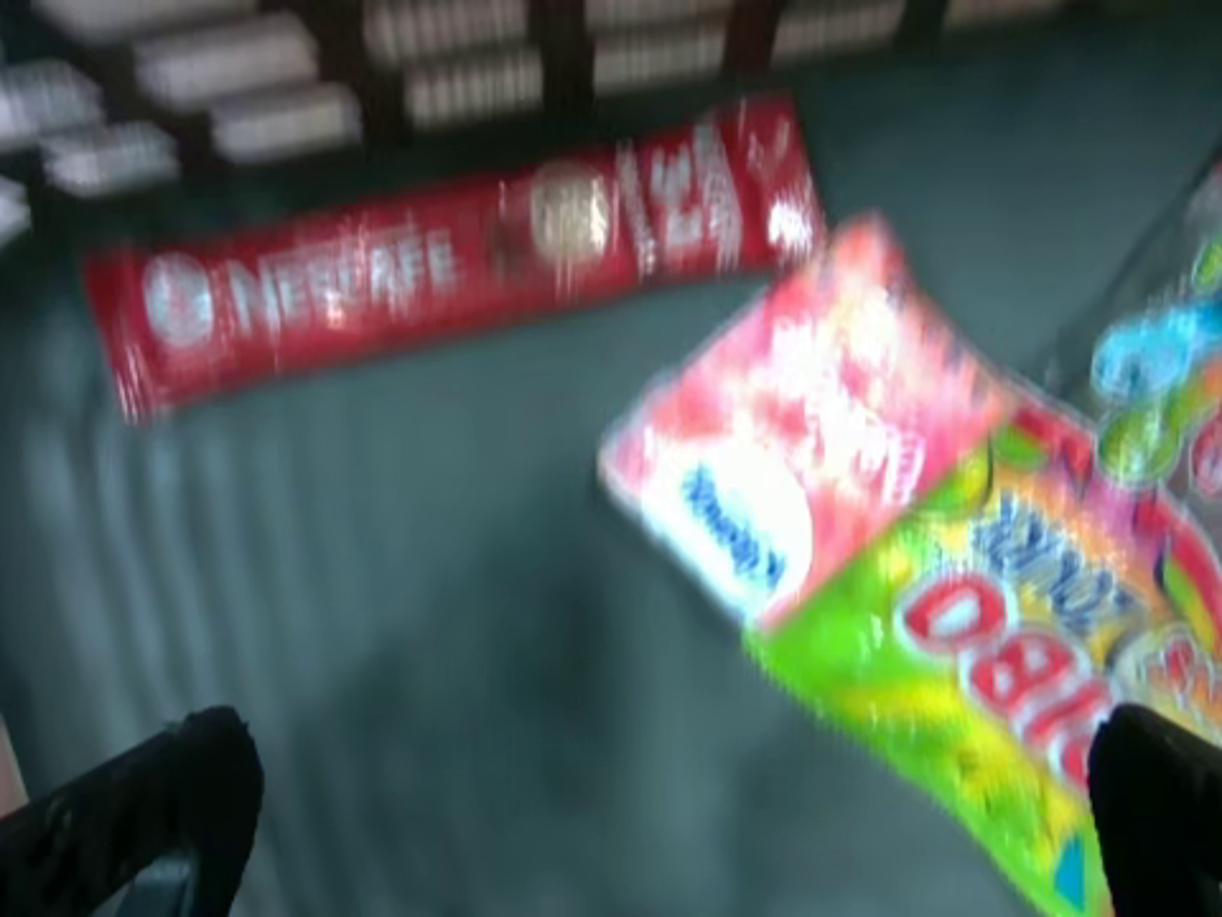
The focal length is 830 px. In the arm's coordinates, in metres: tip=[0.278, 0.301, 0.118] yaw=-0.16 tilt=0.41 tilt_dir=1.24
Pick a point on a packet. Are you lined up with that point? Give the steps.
Packet: pixel (423, 266)
Spot straight below the gripper: (650, 581)
Gap right in the picture: about -0.049 m
Gap up in the picture: about 0.069 m
Picture right, in the arm's axes = (cos(yaw), sin(yaw)) = (cos(-0.16), sin(-0.16)) = (0.987, -0.159)
Picture up, in the arm's axes = (-sin(yaw), cos(yaw)) = (0.159, 0.987)
Move = gap right * picture right + gap up * picture up = -0.049 * (0.987, -0.159) + 0.069 * (0.159, 0.987) = (-0.037, 0.076) m
Goal = tip + move = (0.278, 0.301) + (-0.037, 0.076) = (0.241, 0.377) m
Length of the move = sqrt((-0.037)^2 + 0.076^2) = 0.085 m
Lined up (within 0.02 m)? 0.085 >= 0.02, so no
